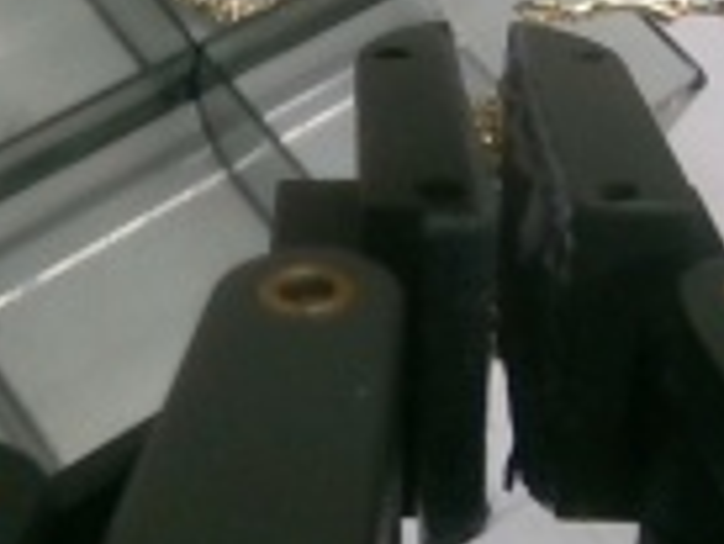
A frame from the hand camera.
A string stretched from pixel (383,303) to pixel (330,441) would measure 1.6 centimeters.
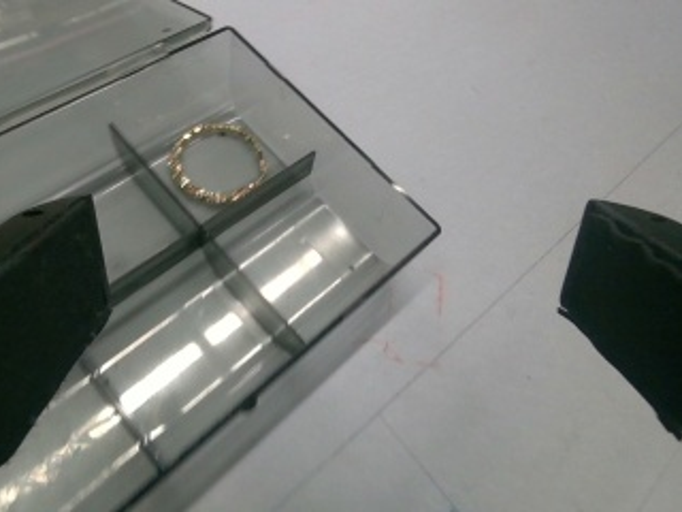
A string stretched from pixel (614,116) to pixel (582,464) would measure 20.5 centimeters.
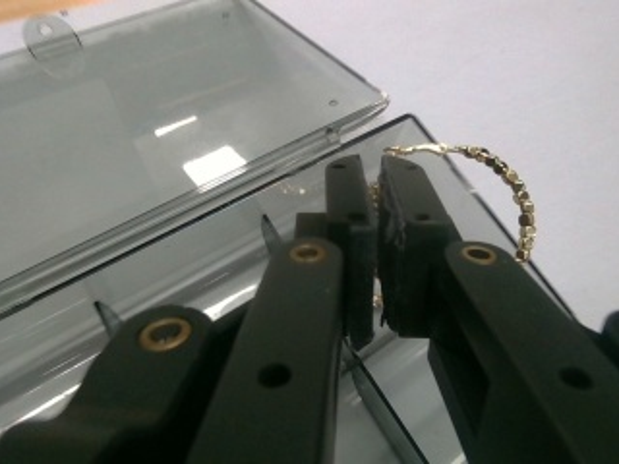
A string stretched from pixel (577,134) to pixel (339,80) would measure 13.0 centimeters.
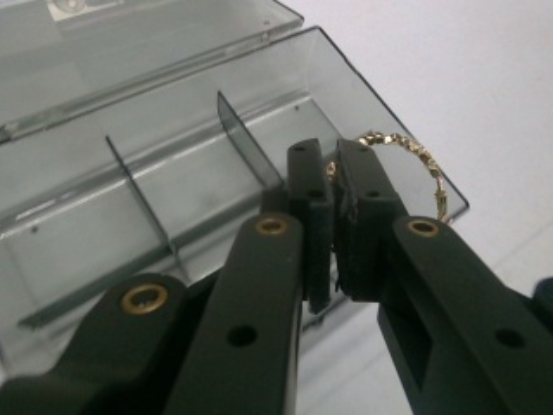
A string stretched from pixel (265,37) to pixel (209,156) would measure 6.7 centimeters.
